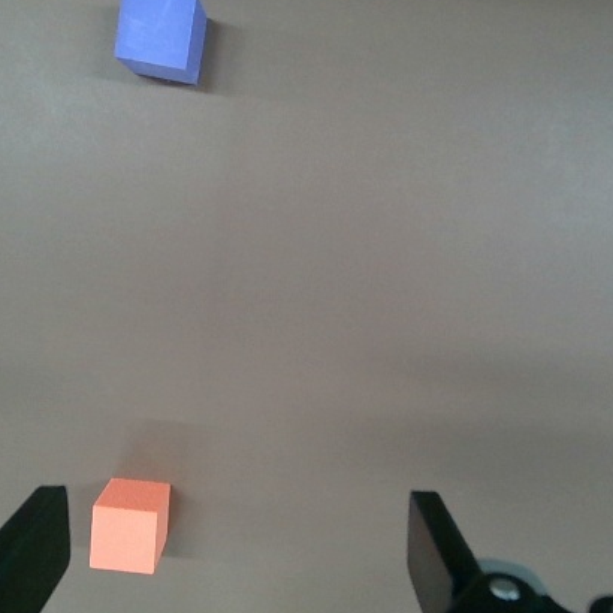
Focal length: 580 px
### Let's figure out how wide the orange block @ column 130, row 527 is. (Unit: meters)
0.069 meters

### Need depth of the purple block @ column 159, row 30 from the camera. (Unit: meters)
0.461 meters

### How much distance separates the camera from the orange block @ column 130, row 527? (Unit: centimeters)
53.0 centimeters

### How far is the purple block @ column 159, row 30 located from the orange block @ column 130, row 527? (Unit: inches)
17.1 inches

